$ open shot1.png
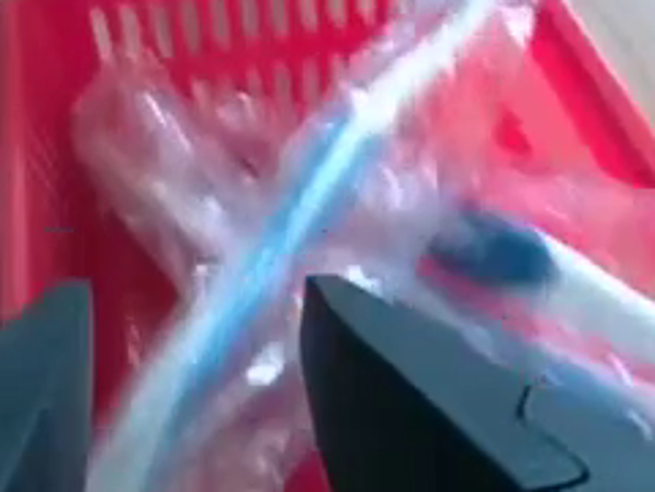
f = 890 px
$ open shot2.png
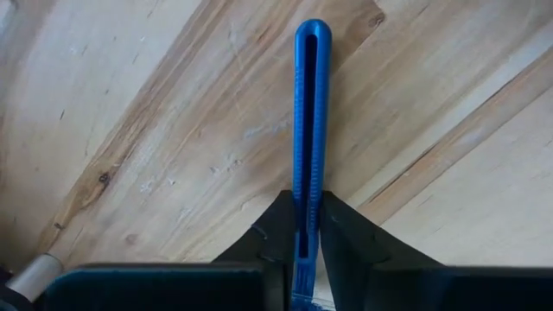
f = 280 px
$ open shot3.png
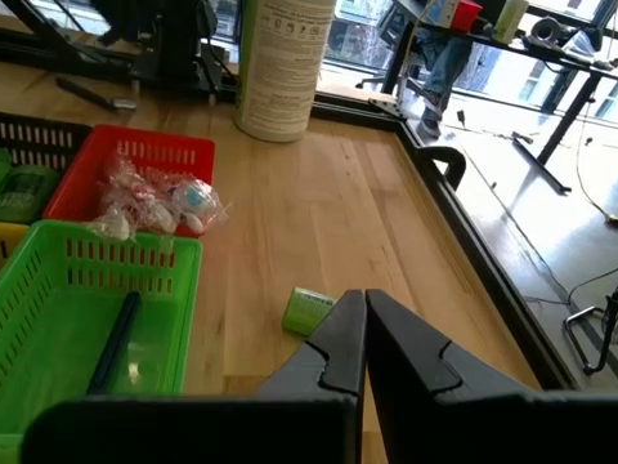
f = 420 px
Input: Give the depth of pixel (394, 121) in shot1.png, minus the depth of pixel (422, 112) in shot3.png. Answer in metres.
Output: -3.000 m
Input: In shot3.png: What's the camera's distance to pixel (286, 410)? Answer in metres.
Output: 0.034 m
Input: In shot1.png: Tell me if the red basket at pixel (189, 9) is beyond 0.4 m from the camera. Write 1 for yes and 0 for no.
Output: 0
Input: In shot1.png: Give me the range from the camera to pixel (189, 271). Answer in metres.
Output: 0.170 m
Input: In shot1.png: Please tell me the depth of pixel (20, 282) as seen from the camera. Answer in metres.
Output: 0.143 m
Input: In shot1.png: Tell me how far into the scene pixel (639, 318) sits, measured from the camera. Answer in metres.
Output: 0.133 m
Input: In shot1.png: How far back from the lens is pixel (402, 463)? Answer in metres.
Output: 0.083 m
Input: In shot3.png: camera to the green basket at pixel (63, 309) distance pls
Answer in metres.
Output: 0.303 m
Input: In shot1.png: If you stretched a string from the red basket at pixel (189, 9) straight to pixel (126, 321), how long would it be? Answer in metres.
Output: 0.074 m
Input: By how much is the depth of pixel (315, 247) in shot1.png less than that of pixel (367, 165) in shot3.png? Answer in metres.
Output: 0.445 m
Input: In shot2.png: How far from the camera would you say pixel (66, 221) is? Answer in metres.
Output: 0.123 m
